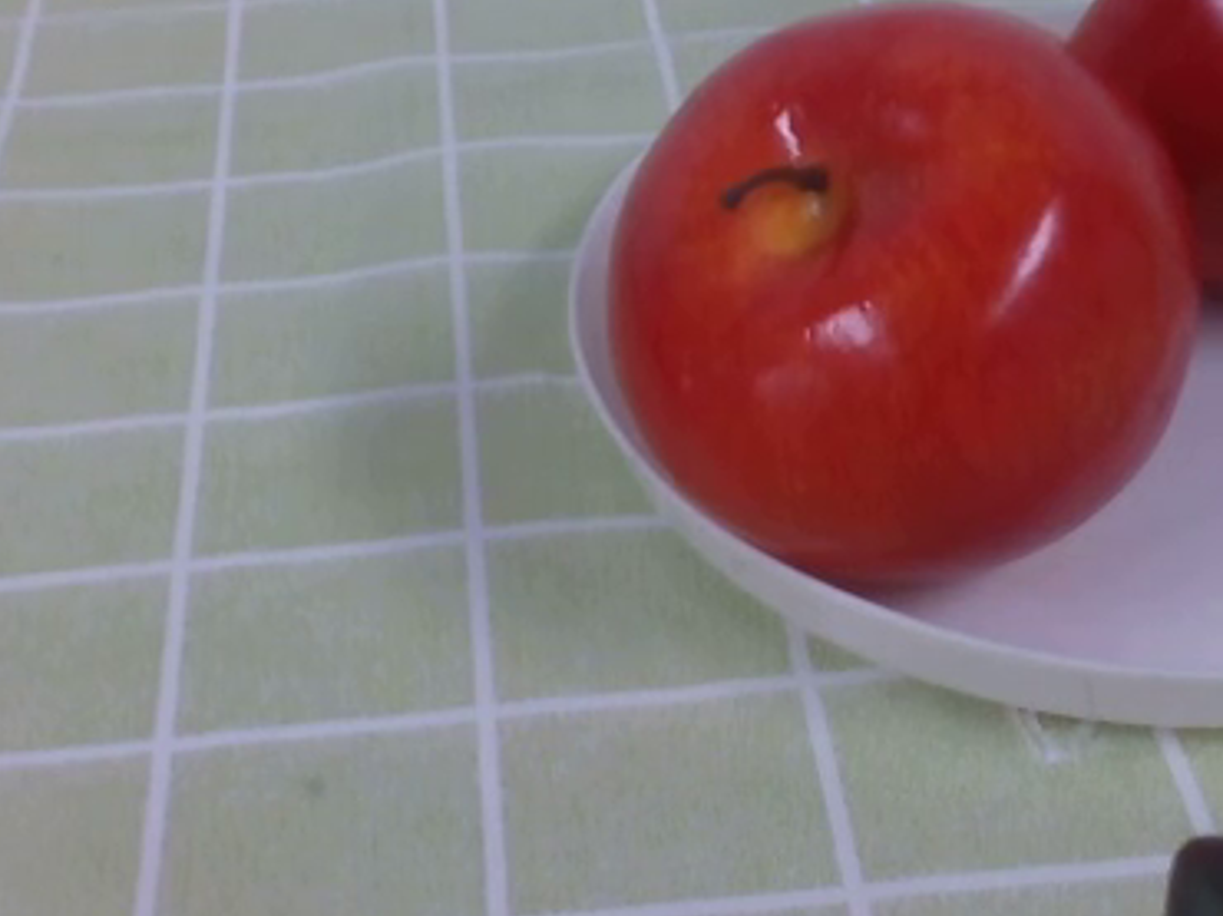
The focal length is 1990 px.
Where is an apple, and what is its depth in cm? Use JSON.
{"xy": [904, 289], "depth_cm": 26.3}
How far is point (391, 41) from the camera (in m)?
0.46
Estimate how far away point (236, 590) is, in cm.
32.6
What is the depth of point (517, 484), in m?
0.34
